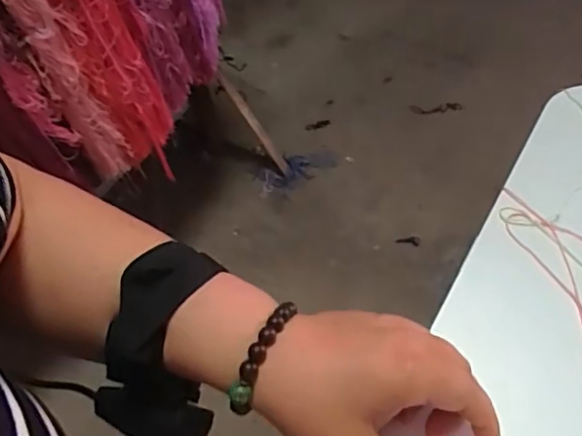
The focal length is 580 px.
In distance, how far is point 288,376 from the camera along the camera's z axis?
1.044ft

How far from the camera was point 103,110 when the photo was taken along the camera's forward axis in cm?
106.2

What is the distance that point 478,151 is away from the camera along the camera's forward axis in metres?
1.53

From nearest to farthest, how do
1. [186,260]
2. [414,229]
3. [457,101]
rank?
1. [186,260]
2. [414,229]
3. [457,101]

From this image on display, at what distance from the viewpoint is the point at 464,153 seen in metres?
1.55

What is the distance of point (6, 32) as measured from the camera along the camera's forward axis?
34.59 inches

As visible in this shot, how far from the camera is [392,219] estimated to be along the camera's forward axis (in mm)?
1541

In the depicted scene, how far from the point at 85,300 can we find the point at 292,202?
134.3 centimetres

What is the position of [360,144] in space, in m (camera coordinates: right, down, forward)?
(0.216, -0.227, 1.757)

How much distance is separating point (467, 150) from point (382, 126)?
326 mm

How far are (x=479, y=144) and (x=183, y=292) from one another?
1.36 meters

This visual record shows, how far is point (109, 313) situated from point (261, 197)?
1.39 m

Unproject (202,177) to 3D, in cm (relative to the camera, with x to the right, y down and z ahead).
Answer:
(-27.5, -13.3, 183.1)

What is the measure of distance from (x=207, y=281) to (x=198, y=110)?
1473mm

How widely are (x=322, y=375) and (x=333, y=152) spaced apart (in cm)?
148.6

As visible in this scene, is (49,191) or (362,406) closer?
(362,406)

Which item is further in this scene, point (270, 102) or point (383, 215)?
point (270, 102)

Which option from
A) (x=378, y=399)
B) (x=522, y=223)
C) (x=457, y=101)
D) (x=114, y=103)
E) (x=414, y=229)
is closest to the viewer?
(x=378, y=399)

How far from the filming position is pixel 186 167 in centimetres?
184.9

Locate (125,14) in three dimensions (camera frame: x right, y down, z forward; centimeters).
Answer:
(-29.6, -36.7, 102.8)

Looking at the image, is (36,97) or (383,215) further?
(383,215)

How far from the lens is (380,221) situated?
5.108ft

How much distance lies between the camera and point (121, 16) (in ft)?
3.35
